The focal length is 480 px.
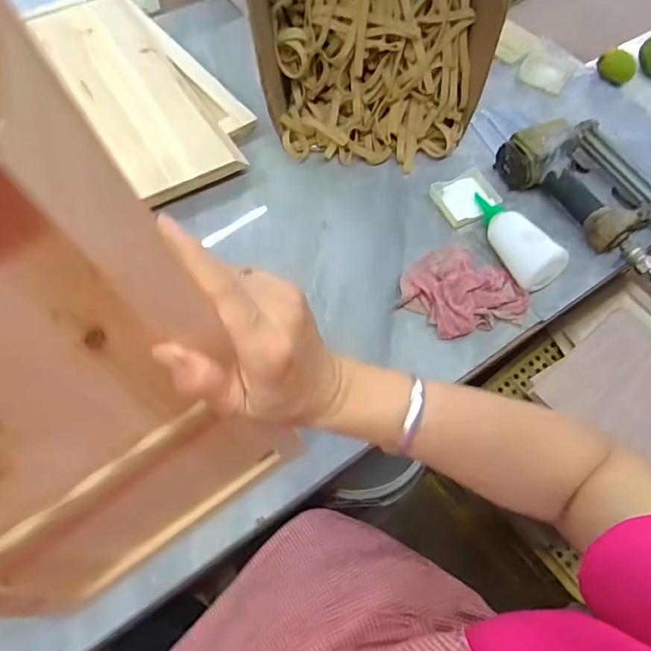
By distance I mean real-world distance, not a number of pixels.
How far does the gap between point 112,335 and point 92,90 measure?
62.5cm

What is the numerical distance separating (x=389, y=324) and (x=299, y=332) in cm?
30.7

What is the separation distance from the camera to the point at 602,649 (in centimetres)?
20.0

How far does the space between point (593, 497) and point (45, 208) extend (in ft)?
1.108

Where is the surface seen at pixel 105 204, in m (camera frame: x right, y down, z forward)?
(-0.074, -0.041, 0.172)

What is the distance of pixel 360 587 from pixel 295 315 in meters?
0.374

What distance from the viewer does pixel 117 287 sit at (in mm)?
208

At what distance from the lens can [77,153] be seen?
15.5 cm

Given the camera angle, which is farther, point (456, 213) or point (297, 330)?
point (456, 213)

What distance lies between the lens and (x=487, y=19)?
0.547 m

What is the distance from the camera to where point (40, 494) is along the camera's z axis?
285 mm

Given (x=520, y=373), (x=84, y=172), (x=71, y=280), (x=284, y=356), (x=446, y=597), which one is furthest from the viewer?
(x=520, y=373)

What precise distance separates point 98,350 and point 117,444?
0.089 metres

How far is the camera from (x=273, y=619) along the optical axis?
51.0 centimetres

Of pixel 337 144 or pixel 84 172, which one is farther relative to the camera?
pixel 337 144

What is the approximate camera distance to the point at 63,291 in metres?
0.198

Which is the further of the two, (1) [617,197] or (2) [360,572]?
(1) [617,197]

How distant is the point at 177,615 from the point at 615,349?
2.054 ft

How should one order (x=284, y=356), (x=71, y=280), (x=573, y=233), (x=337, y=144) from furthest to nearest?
(x=337, y=144), (x=573, y=233), (x=284, y=356), (x=71, y=280)

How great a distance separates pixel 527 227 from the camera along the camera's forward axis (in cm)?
54.3

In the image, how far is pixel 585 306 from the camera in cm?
91.8

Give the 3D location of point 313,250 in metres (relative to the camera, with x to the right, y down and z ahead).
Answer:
(-0.013, -0.095, 0.615)

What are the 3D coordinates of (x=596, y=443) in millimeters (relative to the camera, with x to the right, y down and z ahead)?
(183, 79, 302)
